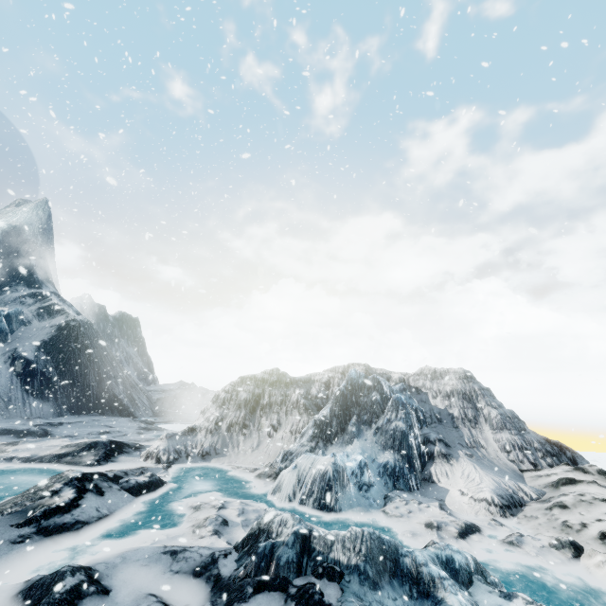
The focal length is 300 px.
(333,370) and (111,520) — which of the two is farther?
(333,370)

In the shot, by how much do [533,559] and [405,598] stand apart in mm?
5054

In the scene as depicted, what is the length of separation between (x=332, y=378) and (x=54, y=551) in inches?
677

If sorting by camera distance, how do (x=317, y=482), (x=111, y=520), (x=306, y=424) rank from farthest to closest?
1. (x=306, y=424)
2. (x=317, y=482)
3. (x=111, y=520)

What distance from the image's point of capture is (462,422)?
16375 millimetres

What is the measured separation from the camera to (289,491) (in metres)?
11.1

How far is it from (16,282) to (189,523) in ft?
155

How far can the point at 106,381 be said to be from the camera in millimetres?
33375

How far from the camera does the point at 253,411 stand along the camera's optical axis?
19266mm

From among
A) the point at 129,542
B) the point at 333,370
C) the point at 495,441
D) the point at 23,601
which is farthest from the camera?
the point at 333,370

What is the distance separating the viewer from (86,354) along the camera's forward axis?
109 ft

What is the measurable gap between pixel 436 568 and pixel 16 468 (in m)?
17.3

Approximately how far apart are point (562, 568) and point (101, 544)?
1162 centimetres

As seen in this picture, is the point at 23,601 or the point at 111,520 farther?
the point at 111,520

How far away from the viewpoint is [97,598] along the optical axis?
539cm

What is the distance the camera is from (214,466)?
15.4 meters

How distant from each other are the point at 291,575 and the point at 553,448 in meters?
16.3

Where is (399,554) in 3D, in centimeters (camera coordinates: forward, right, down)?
(606, 192, 503)

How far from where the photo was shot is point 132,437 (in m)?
21.4

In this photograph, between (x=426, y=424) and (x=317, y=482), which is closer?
(x=317, y=482)

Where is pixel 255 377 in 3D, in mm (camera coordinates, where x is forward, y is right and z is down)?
(21250, -3354, 5213)

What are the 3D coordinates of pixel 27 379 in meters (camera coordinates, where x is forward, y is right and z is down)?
(27.53, -24.99, 6.93)

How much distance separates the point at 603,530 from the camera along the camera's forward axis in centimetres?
838
